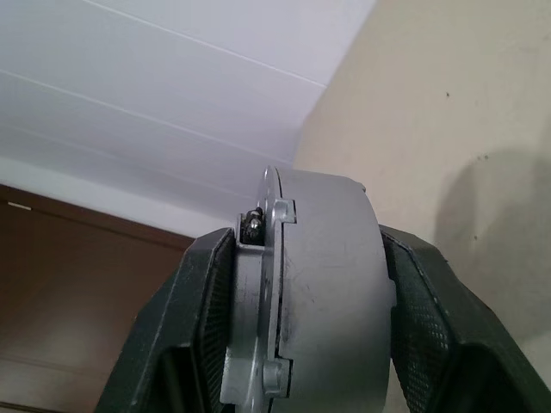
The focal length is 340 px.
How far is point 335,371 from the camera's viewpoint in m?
0.071

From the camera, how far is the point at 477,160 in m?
0.165

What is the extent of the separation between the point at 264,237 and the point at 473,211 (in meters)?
0.115

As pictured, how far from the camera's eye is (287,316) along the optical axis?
71 mm

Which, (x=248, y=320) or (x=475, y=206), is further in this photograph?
(x=475, y=206)

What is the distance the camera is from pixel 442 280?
67 mm

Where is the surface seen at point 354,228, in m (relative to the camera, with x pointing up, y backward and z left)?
(-0.005, -0.084, -0.021)

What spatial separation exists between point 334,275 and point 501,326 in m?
0.032

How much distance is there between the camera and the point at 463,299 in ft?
0.211

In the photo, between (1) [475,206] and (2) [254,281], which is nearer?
(2) [254,281]

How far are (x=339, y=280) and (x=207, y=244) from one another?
33mm

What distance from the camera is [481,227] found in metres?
0.147

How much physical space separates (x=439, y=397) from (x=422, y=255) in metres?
0.027

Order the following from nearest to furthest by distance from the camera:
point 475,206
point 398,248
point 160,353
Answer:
point 160,353 < point 398,248 < point 475,206

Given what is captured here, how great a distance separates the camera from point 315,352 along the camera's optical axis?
70mm

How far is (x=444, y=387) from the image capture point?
0.200 ft

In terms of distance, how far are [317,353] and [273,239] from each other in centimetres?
2.6

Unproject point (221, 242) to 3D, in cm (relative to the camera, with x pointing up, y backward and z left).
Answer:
(-0.9, -8.6, 1.3)

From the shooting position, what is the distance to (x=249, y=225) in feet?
0.312

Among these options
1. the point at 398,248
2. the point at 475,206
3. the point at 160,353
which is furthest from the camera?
the point at 475,206

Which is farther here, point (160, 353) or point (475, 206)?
point (475, 206)

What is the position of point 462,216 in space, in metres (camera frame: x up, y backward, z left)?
(-0.005, -0.162, -0.092)

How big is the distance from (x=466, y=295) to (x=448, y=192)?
5.11 inches
